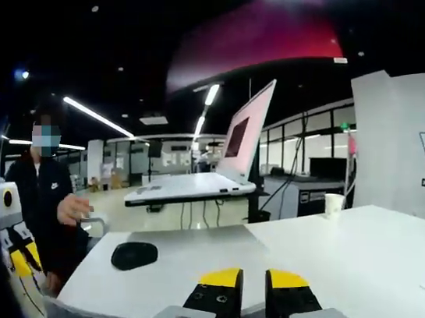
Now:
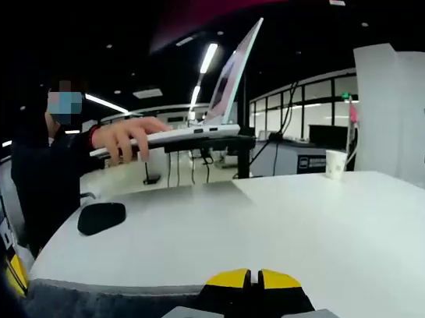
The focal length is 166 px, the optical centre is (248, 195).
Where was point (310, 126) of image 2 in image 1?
[311, 159]
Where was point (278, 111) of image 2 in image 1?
[280, 143]
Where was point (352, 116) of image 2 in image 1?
[350, 148]
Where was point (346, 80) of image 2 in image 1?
[344, 111]
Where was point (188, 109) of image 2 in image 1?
[191, 139]
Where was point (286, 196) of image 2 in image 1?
[292, 239]
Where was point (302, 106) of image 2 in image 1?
[302, 138]
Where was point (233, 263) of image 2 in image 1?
[257, 295]
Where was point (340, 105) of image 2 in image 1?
[339, 136]
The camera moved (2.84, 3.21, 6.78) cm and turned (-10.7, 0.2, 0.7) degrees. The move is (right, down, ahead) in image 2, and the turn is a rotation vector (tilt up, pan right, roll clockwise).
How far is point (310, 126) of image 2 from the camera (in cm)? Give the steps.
Same point in image 1: (311, 159)
Lens distortion: too large to triangulate
Estimated depth ≈ 320.0 cm
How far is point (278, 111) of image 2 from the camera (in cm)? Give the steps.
Same point in image 1: (280, 143)
Lens distortion: too large to triangulate
Estimated depth ≈ 452.4 cm
